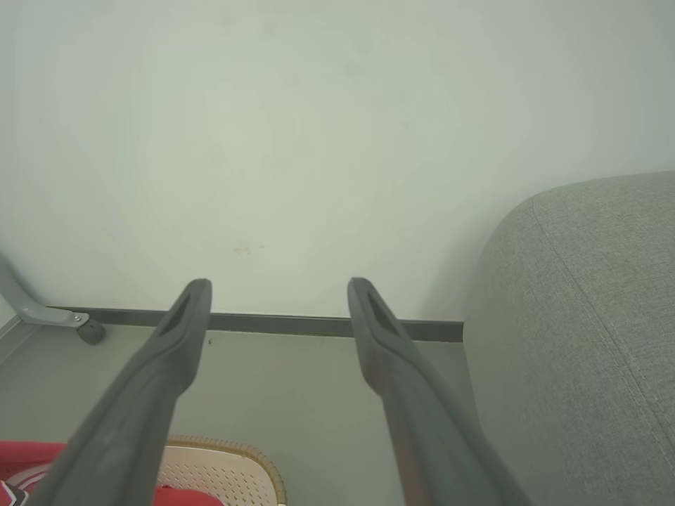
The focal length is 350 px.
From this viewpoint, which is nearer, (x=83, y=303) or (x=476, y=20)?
(x=476, y=20)

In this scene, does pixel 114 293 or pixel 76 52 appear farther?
pixel 114 293

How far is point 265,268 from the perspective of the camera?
61.4cm

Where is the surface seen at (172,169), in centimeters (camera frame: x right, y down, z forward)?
(-26.0, -13.3, 52.9)

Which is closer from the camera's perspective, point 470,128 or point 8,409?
point 470,128

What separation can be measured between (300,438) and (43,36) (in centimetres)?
69.0

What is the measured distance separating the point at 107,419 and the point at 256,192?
0.50 metres

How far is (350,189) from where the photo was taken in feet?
1.66

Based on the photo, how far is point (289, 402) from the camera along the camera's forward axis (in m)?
0.56

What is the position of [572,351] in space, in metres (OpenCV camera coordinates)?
(0.159, 0.067, 0.247)

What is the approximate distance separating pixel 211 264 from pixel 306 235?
7.97 inches

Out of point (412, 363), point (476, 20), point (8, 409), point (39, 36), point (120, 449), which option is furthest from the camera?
point (8, 409)

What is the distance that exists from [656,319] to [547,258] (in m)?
0.10

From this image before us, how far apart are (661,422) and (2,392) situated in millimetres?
1029

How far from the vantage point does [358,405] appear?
0.55m

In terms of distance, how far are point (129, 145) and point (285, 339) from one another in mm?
442

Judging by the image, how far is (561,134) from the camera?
0.43 meters

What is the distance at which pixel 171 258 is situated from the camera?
637mm

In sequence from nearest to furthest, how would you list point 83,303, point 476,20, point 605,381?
point 605,381
point 476,20
point 83,303

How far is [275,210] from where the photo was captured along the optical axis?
544 mm

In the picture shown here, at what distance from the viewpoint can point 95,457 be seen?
0.05 metres

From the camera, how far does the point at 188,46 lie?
42.9 centimetres

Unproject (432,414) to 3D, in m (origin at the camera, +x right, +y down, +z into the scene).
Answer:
(0.019, 0.031, 0.067)
